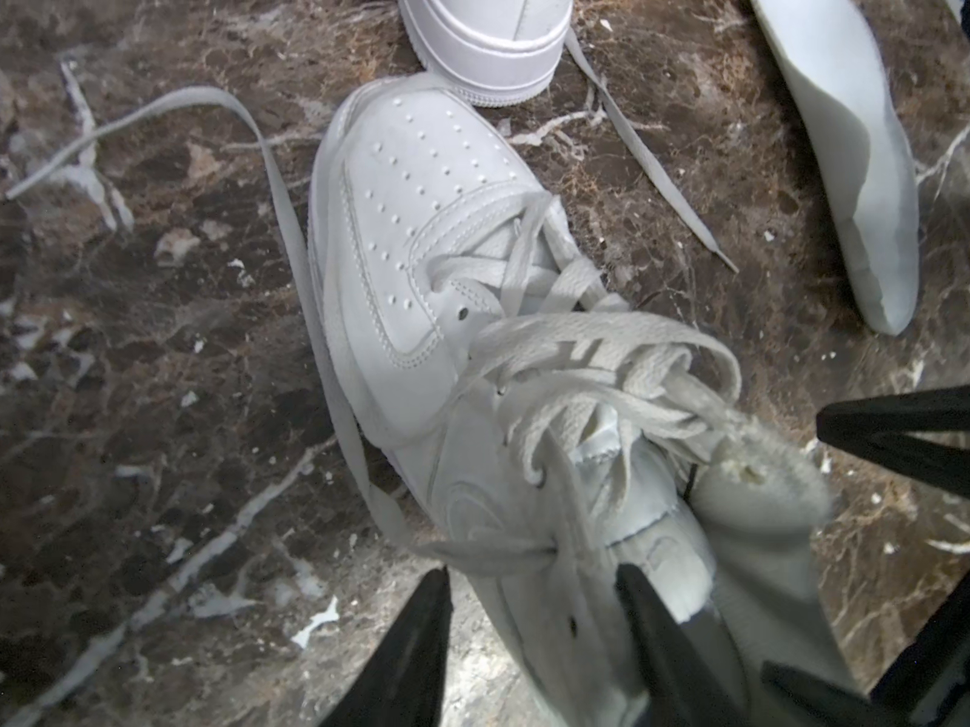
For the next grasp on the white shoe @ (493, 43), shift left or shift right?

left

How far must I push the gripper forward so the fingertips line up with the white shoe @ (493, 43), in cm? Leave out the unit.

15.0

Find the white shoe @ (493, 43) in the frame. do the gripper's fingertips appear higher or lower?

lower

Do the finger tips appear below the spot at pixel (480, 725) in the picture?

no

